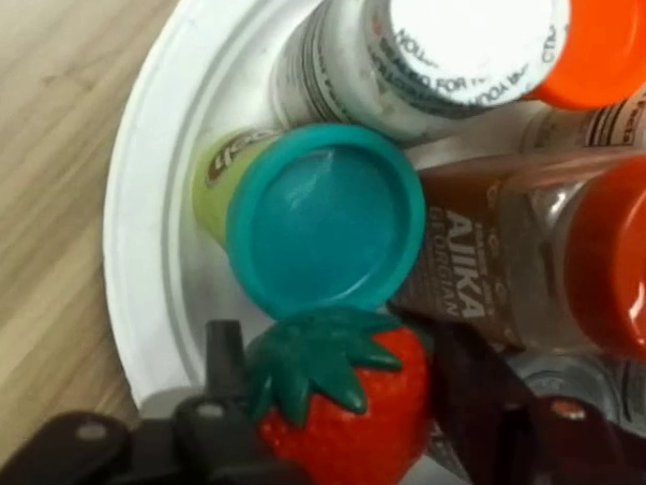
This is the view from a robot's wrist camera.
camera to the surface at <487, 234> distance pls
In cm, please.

Close to 19.4 centimetres.

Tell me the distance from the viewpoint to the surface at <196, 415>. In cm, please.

Approximately 12.1 centimetres.

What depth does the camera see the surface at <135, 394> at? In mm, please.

I'd say 214 millimetres.

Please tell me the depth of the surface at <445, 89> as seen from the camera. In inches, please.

Maybe 6.6 inches.

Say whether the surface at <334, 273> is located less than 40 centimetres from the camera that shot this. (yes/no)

Yes

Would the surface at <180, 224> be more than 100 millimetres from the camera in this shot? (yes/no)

Yes

